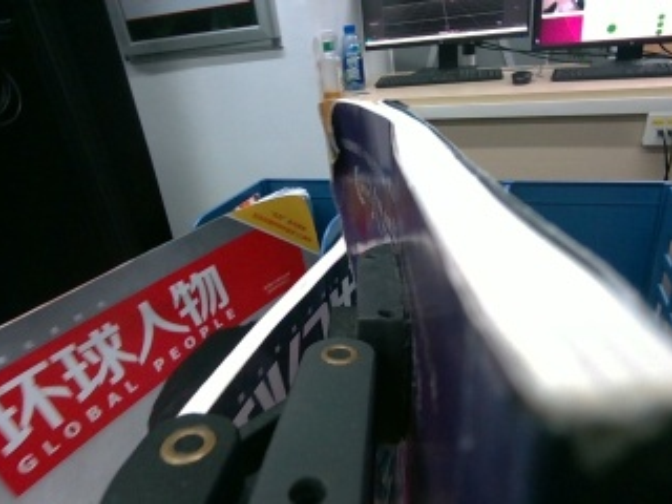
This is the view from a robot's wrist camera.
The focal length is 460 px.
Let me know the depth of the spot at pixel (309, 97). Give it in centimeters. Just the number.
147.9

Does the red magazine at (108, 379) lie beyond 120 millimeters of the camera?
Yes

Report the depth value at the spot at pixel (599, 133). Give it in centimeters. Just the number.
120.1

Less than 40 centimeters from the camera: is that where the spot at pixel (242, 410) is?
Yes

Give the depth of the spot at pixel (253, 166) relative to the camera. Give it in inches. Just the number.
66.3

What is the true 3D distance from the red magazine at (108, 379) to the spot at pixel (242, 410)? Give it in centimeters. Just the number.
10.6

